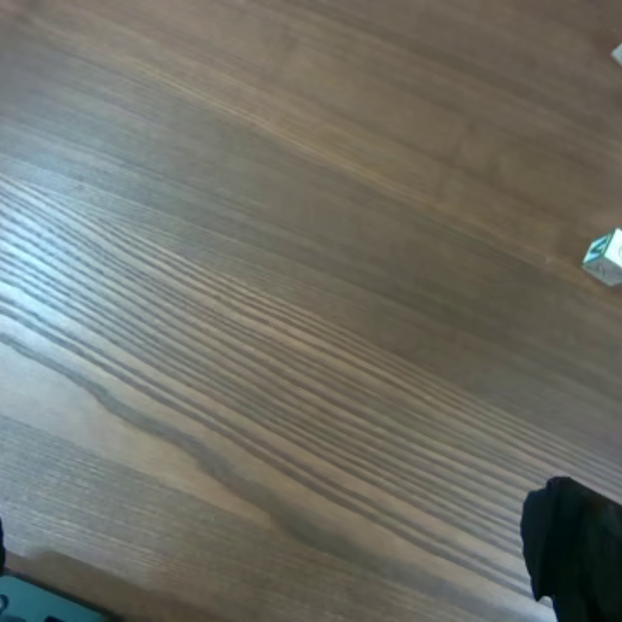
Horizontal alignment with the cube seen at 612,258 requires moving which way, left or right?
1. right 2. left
1
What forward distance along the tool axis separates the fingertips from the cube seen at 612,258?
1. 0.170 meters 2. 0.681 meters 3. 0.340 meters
3
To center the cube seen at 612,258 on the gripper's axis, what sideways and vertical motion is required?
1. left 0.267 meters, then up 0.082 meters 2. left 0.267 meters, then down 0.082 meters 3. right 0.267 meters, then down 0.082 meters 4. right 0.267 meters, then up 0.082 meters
3
